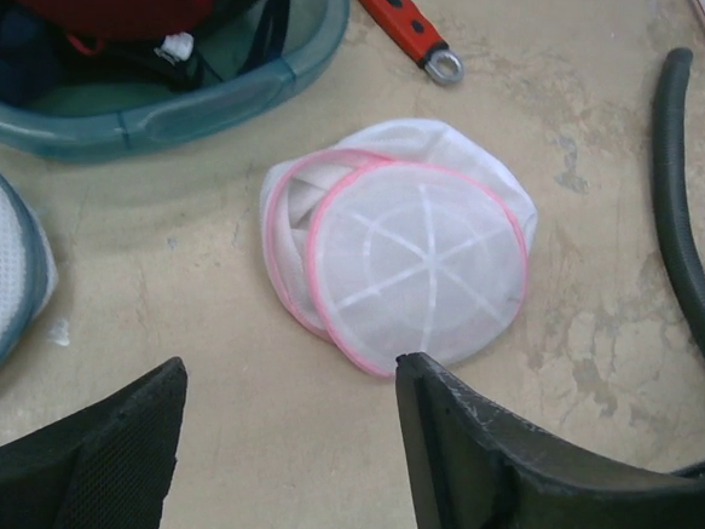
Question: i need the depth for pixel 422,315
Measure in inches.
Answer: It's 13.1 in away.

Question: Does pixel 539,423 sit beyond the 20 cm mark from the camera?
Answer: Yes.

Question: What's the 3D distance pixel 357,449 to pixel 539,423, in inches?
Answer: Estimated: 5.6 in.

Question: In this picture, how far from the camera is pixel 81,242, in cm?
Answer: 31.2 cm.

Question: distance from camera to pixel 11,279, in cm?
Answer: The depth is 26.2 cm.

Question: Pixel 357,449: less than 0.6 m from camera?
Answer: Yes.

